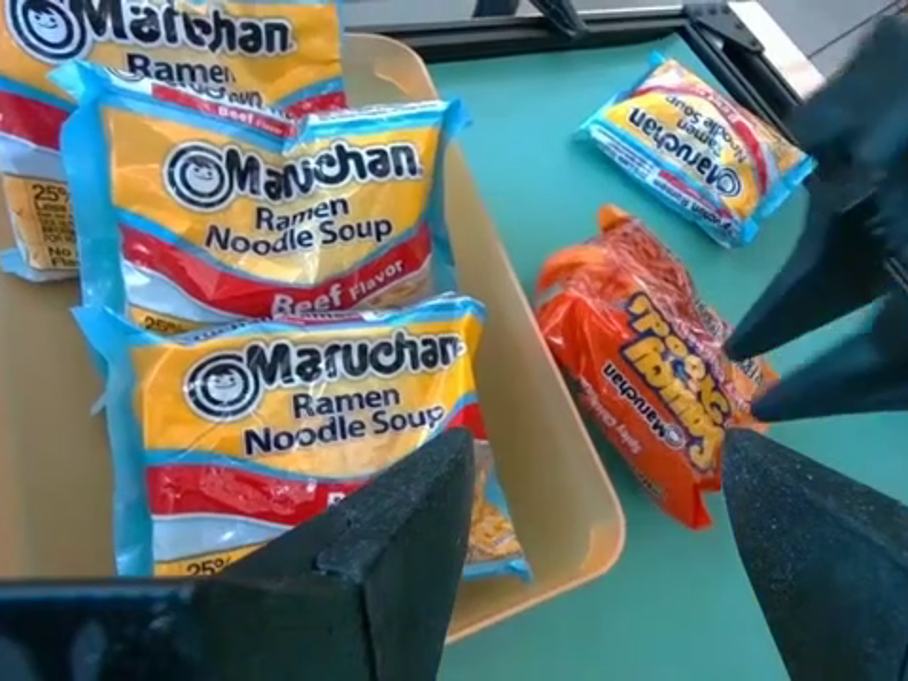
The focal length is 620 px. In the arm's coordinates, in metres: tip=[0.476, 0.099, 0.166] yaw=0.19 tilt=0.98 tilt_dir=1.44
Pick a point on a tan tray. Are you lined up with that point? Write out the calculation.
Tan tray: at (23, 462)
Where the gripper would land if it went straight down: (392, 600)
Error right in the image ≈ -0.130 m
Error up in the image ≈ 0.033 m
Image right, in the arm's axes = (cos(yaw), sin(yaw)) = (cos(0.19), sin(0.19)) = (0.982, 0.189)
Image up, in the arm's axes = (-sin(yaw), cos(yaw)) = (-0.189, 0.982)
Move = error right · image right + error up · image up = -0.130 · (0.982, 0.189) + 0.033 · (-0.189, 0.982) = (-0.134, 0.008) m
Target = tip + move = (0.476, 0.099) + (-0.134, 0.008) = (0.342, 0.107) m
Distance to move = √((-0.134)² + 0.008²) = 0.134 m
Lined up (within 0.02 m)? 0.134 ≥ 0.02, so no
